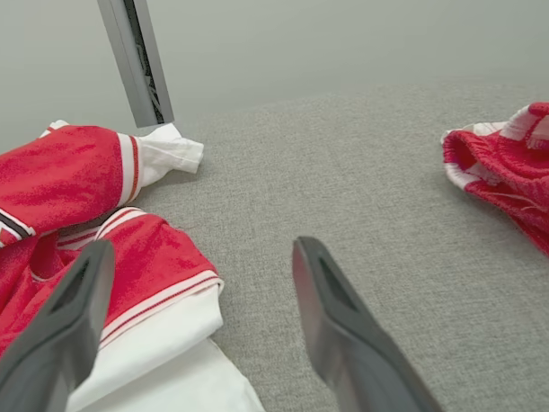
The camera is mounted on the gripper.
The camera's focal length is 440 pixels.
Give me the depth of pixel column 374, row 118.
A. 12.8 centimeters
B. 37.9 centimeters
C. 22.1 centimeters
B
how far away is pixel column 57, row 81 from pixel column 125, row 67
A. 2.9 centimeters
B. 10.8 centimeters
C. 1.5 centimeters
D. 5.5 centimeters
B
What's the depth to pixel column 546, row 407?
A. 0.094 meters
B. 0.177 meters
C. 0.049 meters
B
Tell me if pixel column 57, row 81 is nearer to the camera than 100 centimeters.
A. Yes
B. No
A
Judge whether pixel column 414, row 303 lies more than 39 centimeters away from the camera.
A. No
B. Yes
A
